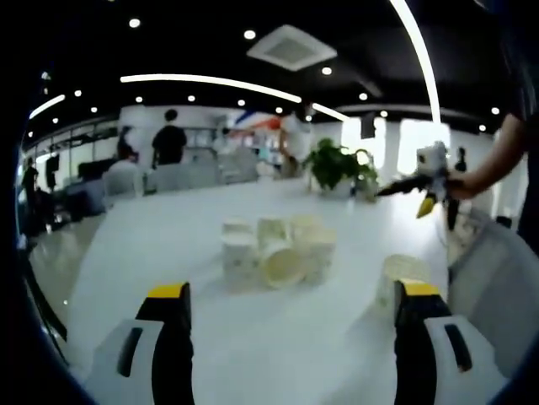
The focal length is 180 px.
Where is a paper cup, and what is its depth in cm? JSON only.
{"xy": [281, 266], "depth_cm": 27.3}
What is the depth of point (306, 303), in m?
0.245
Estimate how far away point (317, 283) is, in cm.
29.1
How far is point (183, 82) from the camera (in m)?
3.086
